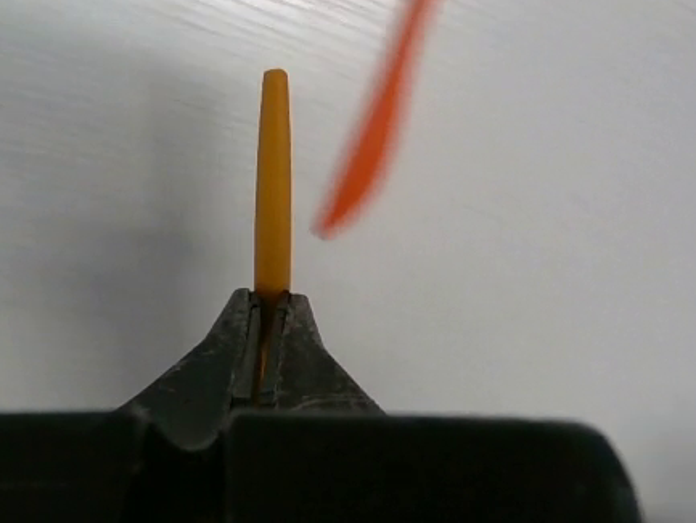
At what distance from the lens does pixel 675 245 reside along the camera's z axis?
258 mm

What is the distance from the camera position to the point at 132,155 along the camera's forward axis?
18.7 centimetres

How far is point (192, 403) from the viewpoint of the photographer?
0.082 metres

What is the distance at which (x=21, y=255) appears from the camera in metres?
0.190

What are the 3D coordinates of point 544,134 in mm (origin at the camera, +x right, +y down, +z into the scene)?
(68, -44, 223)

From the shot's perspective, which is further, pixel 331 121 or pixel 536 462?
pixel 331 121

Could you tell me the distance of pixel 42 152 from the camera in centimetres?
18.0

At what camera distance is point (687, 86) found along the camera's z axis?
23.2cm

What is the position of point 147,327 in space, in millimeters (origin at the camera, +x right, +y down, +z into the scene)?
(-68, 22, 210)

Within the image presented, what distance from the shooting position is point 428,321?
0.240m

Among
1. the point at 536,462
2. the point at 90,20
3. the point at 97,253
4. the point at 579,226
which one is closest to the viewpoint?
the point at 536,462

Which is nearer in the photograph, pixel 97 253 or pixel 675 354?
pixel 97 253

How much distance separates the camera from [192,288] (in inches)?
8.25

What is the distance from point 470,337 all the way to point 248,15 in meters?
0.143

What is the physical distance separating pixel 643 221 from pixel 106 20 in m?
0.204

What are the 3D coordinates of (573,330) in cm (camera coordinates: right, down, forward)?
(8.9, 2.7, 26.1)

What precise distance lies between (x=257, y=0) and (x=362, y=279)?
0.099 meters

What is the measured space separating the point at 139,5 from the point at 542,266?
16.8 centimetres

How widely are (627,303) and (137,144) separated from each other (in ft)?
0.653

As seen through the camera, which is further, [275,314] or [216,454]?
[275,314]

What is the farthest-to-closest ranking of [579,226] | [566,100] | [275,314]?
[579,226], [566,100], [275,314]

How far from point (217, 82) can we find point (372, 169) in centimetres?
5.8

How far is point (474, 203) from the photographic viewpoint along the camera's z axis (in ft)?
0.742
